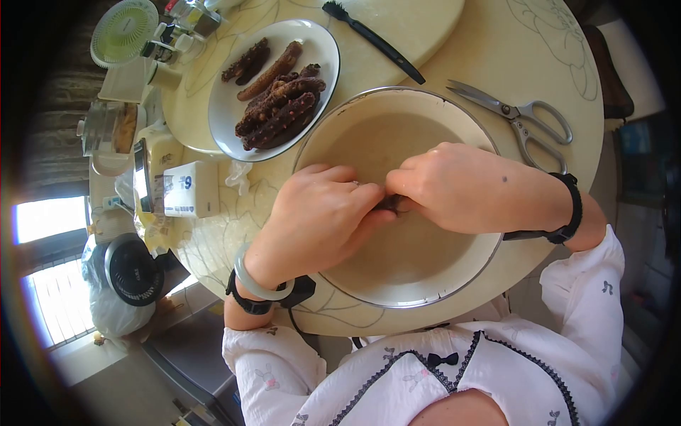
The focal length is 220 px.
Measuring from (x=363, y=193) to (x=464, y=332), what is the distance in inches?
9.21

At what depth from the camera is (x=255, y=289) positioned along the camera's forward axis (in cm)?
17.9

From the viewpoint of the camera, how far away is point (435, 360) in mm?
205

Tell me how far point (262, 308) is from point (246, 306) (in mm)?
19

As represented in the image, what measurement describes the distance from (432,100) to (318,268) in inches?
7.11

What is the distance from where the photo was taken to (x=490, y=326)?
209mm

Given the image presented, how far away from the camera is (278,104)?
19.1 centimetres

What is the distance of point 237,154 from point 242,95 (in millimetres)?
84

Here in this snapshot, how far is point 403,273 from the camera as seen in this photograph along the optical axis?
8.60 inches

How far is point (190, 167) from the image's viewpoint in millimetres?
277

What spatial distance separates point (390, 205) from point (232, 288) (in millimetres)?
194

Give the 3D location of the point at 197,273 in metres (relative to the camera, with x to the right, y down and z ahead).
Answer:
(-0.325, 0.138, 0.373)

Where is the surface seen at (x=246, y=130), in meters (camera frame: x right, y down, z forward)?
(-0.108, -0.083, 0.200)

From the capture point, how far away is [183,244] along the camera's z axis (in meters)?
0.381

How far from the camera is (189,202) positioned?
282 mm

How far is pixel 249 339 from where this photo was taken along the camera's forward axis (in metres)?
0.227

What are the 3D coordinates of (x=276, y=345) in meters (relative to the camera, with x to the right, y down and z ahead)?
(-0.097, 0.183, 0.239)

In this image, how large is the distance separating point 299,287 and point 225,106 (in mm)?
260
